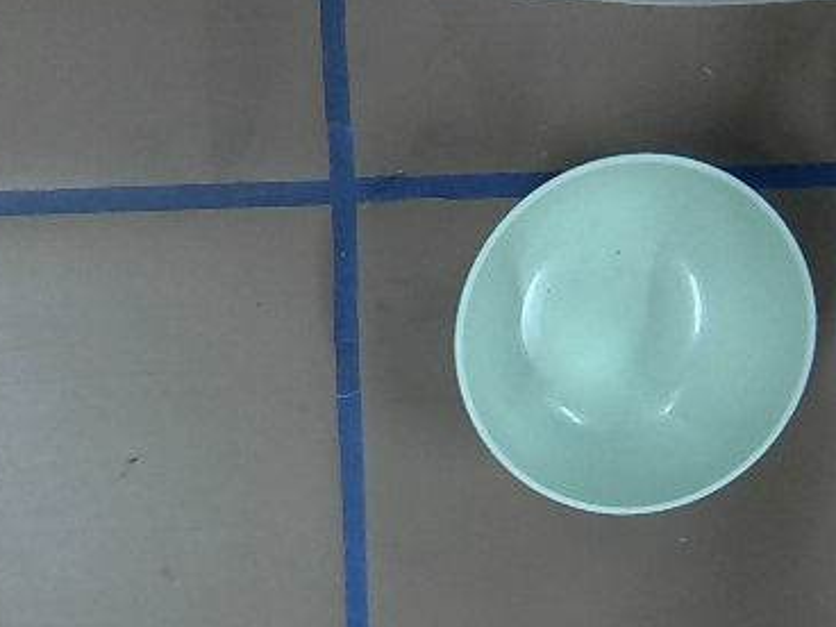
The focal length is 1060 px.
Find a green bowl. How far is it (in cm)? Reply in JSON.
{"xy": [637, 339], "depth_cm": 43.6}
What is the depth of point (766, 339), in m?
0.41
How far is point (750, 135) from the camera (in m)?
0.43
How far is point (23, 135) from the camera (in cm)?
41.6
